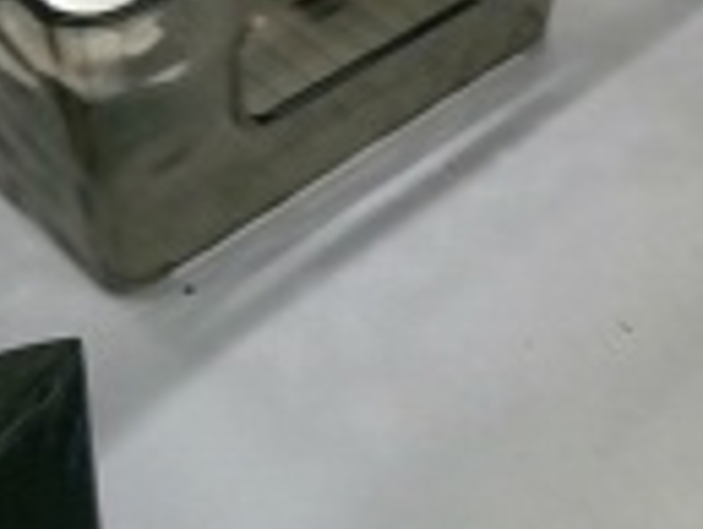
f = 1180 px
Distance from the point at (x=215, y=226) to the point at (x=531, y=351)? In centimeters, please. Answer in a sentence.
My estimate is 7.7 centimeters.
Guess how far the point at (x=678, y=242) is from the lens. In centimeters, please. Tell me briefly.
Approximately 28.6 centimeters.
What's farther from the viewpoint: the point at (x=678, y=117) or the point at (x=558, y=439)? Tell me briefly.
Probably the point at (x=678, y=117).
what is distance between the point at (x=362, y=13) and the point at (x=678, y=242)
In centimeters, please. Tell me briefly.
Somewhere around 11.1 centimeters.
Find the depth of the point at (x=297, y=482). In centimeters, please. Answer in a sentence.
The camera is 23.8 centimeters from the point at (x=297, y=482).
Please tell me the depth of the point at (x=531, y=351) as seen from the camera. In centimeters, please. Tell me briefly.
Maybe 26.3 centimeters.
Estimate the distance that separates the point at (x=678, y=117) and the point at (x=297, y=482). In centimeters, please. Tell me briefly.
About 15.2 centimeters, straight-line.
